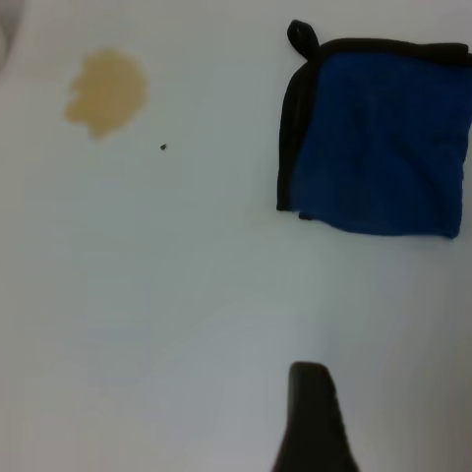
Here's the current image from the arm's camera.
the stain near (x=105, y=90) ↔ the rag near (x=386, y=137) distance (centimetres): 18.6
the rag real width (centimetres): 11.0
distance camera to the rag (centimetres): 35.8
